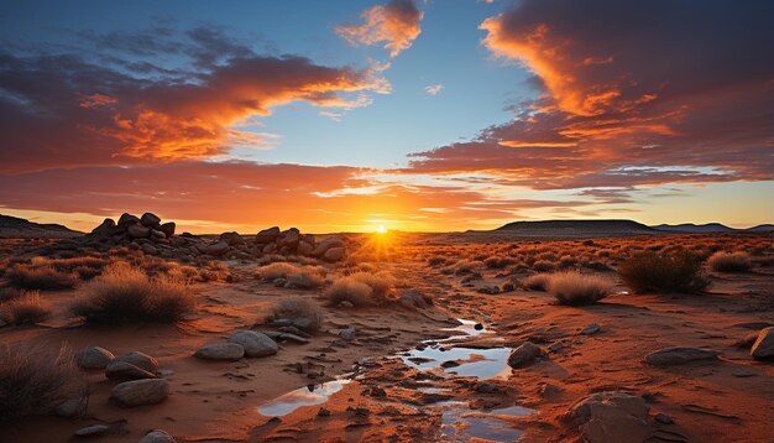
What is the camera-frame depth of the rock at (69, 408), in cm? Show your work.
Edges: (55, 410), (86, 406)
Physical size parallel to the image plane ≈ 36.0 cm
Size in pixels = √((86 − 55)² + (410 − 406)²) = 31 px
Focal length ≈ 490 px
Depth = focal length × physical size / size in pixels = 490 × 36.0 / 31 = 569.0 cm
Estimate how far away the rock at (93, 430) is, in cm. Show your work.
Edges: (74, 433), (109, 428)
Physical size parallel to the image plane ≈ 37.4 cm
Size in pixels = √((109 − 74)² + (433 − 428)²) = 35 px
Depth = focal length × physical size / size in pixels = 490 × 37.4 / 35 = 523.6 cm
